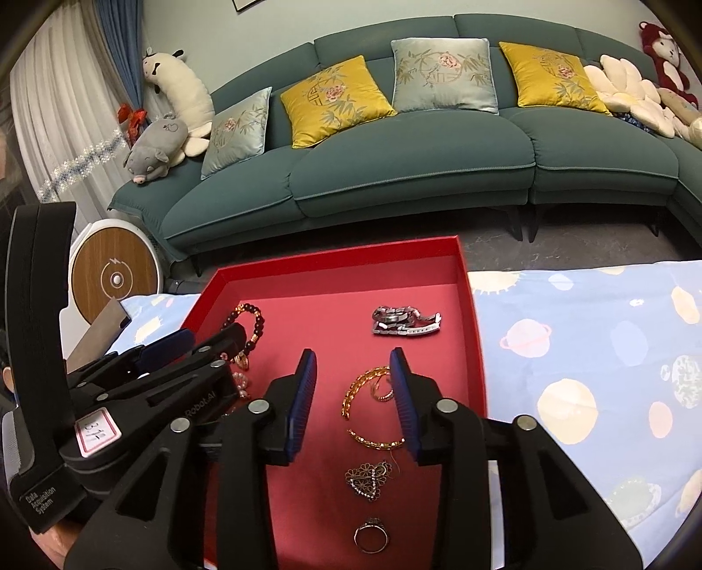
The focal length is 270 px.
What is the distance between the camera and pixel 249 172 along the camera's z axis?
857 millimetres

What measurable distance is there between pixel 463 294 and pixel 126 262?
1.23 metres

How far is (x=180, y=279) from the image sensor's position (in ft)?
4.07

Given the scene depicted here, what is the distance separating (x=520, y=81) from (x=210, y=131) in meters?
1.51

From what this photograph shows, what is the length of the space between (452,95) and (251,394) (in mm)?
1057

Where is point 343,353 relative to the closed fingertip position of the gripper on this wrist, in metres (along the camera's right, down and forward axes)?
(-0.007, 0.017, 0.074)

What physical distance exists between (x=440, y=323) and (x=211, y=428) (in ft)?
0.56

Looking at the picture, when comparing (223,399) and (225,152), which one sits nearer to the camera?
(223,399)

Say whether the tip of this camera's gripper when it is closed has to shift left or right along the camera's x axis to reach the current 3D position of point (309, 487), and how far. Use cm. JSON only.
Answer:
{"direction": "left", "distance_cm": 2.7}

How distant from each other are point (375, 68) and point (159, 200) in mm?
1139

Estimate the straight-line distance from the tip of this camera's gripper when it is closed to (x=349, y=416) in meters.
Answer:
0.06

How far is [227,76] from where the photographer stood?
113.8cm

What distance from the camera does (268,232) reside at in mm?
895

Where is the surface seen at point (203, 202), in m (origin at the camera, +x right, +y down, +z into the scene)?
(-0.557, -0.310, 0.875)

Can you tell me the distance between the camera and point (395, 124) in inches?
29.49

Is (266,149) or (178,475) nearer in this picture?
(178,475)

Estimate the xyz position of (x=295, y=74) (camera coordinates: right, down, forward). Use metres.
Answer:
(-0.280, -1.048, 1.024)

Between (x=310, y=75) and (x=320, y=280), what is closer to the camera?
(x=320, y=280)

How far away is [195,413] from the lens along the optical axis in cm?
8.3

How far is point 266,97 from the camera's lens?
1.00 meters

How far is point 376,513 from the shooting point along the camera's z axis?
4.38 inches

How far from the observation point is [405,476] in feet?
0.41

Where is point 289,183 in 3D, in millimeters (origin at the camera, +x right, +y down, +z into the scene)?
(-185, -303, 752)

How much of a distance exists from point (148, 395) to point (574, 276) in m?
0.30

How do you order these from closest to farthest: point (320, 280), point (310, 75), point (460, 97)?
1. point (320, 280)
2. point (460, 97)
3. point (310, 75)

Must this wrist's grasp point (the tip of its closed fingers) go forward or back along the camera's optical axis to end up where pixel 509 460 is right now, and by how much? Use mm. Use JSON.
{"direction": "back", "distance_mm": 71}

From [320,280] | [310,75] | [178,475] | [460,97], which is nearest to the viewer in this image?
[178,475]
